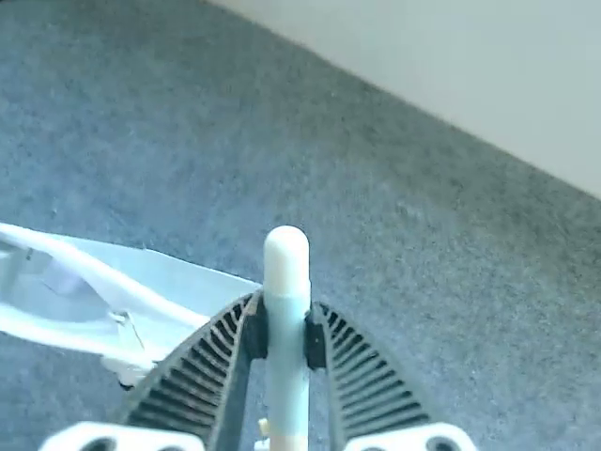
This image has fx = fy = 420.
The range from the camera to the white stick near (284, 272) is 12.0 cm.
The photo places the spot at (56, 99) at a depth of 46.4 cm.
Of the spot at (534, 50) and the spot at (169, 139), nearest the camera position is the spot at (534, 50).
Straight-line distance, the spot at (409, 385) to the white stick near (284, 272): 4.6 cm.
